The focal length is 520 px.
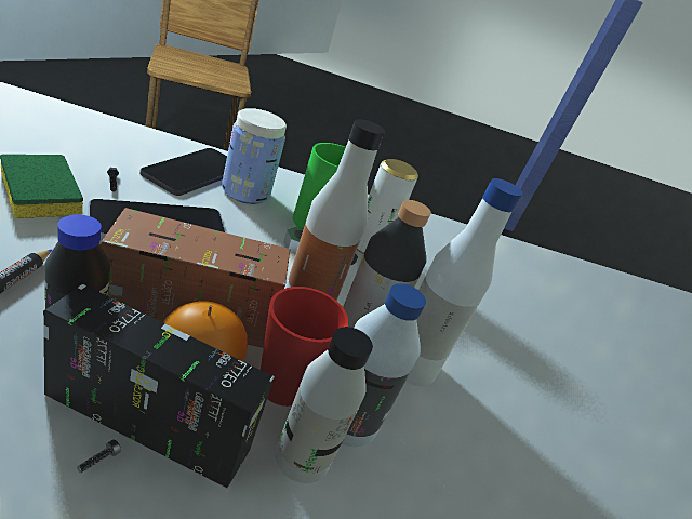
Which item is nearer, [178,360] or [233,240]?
[178,360]

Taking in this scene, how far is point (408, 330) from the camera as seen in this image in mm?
412

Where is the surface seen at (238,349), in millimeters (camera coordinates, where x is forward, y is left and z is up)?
(448, 93, -78)

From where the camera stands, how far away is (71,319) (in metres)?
0.37

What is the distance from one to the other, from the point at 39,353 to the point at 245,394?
213mm

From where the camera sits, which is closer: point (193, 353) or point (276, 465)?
point (193, 353)

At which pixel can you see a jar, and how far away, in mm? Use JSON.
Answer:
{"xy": [253, 156], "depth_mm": 712}

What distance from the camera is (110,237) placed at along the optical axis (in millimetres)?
468

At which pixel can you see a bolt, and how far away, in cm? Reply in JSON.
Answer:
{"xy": [109, 450], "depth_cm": 39.0}

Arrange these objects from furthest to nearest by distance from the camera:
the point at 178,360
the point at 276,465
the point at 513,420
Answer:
the point at 513,420 > the point at 276,465 > the point at 178,360

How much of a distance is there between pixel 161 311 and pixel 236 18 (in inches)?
91.54

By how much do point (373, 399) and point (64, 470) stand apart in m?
0.24

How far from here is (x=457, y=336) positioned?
0.53 m

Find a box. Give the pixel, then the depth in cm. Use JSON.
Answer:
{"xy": [152, 383], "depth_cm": 37.0}

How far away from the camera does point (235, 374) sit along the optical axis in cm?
37.5

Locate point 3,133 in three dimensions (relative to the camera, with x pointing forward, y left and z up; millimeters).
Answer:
(713, 470, 173)

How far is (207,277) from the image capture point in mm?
483

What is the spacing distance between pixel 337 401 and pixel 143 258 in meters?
0.23

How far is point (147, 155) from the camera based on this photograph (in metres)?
0.79

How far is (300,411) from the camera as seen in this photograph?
15.47 inches

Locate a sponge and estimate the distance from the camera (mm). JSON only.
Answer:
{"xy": [40, 186], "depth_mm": 600}
